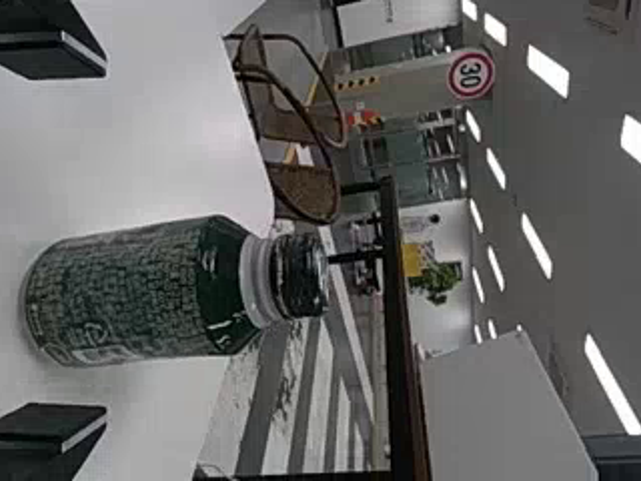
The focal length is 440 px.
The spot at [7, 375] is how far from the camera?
about 17.9 cm
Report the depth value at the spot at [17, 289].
about 18.8 cm
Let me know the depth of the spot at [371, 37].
about 813.2 cm
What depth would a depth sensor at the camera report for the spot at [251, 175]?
about 50.9 cm
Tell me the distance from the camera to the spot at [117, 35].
about 28.6 cm
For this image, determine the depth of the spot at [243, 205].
about 47.1 cm
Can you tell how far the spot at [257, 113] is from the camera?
about 185.9 cm
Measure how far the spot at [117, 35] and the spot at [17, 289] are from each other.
about 18.7 cm
